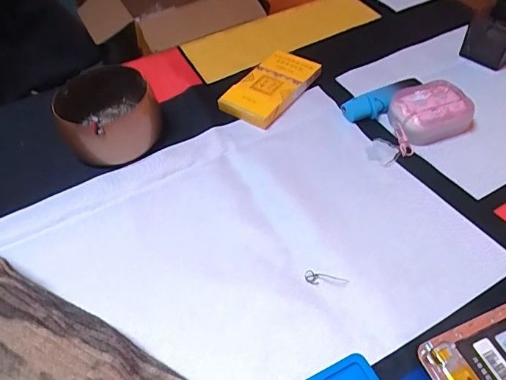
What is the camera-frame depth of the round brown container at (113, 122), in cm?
38.5
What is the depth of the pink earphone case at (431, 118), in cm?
36.8
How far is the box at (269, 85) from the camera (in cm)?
41.8
